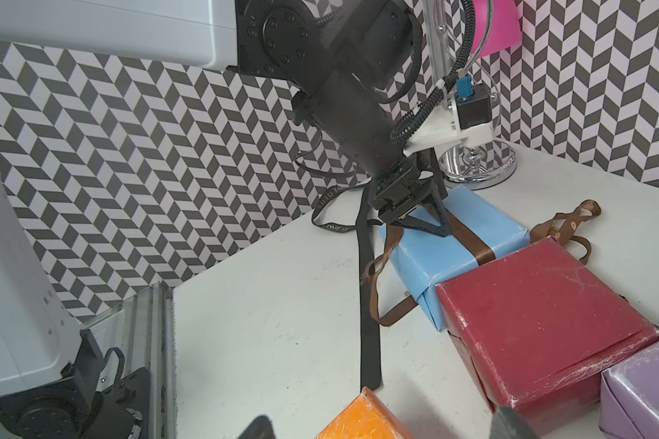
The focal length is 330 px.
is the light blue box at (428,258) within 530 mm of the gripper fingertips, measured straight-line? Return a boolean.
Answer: True
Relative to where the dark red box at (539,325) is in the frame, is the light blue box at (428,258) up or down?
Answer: up
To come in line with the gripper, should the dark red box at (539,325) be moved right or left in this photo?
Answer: left
